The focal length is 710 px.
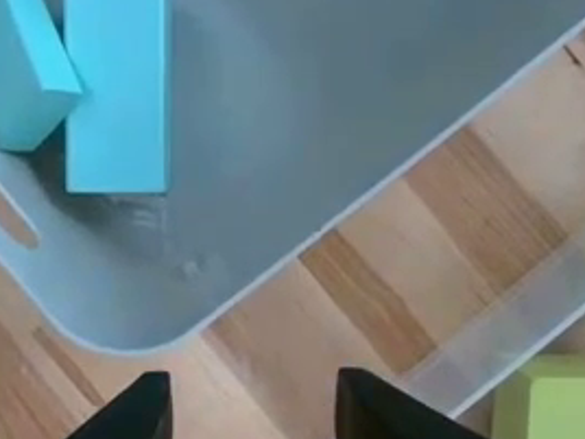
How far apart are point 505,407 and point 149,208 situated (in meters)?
0.14

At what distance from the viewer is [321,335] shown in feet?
0.82

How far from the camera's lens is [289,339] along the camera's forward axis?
0.819 ft

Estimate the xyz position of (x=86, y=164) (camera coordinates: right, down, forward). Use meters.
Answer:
(-0.061, -0.016, 0.205)

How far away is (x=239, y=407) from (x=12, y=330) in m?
0.09

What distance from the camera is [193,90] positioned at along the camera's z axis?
0.24 meters

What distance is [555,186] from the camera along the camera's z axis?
0.25 metres

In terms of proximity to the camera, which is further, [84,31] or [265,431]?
[265,431]

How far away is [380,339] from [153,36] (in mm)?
128

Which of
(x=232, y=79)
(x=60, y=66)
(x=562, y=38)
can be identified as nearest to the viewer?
(x=562, y=38)

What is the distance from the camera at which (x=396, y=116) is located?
244 mm

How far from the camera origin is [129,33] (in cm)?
20.5

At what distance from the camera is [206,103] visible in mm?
239

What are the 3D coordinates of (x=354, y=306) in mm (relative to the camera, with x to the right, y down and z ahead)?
(21, 31, 251)

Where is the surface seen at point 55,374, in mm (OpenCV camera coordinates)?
(-85, 56, 243)

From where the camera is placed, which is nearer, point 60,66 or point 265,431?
point 60,66

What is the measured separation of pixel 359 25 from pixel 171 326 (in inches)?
4.88

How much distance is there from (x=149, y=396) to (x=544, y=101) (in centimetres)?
19.9

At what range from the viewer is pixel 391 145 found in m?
0.18

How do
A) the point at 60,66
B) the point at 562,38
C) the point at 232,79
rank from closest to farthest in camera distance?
the point at 562,38
the point at 60,66
the point at 232,79

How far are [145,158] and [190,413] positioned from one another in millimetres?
98

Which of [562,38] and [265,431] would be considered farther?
[265,431]

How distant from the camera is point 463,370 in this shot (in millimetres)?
233
